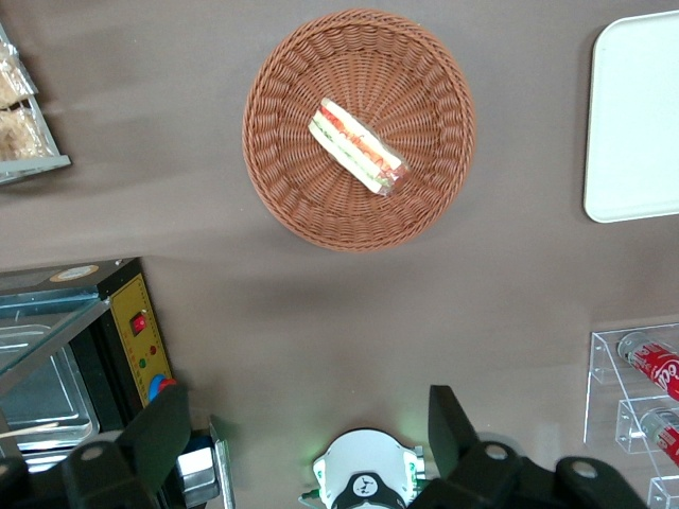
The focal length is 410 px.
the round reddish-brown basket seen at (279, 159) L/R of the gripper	Left.
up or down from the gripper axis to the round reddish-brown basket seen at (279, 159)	Up.
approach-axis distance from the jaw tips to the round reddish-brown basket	427 mm.
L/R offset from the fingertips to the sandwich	29 mm to the right.
